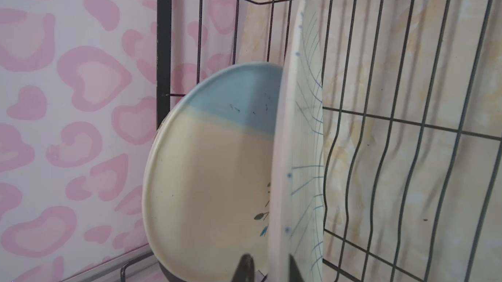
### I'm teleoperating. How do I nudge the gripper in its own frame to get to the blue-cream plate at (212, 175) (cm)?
Left: 4.4 centimetres, then down: 4.6 centimetres, then forward: 11.7 centimetres

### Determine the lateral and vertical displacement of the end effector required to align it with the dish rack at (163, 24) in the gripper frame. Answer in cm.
Left: 9.8 centimetres, then up: 6.6 centimetres

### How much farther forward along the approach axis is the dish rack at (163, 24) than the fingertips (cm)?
20.4 centimetres

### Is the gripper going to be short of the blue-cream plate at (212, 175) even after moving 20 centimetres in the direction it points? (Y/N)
N

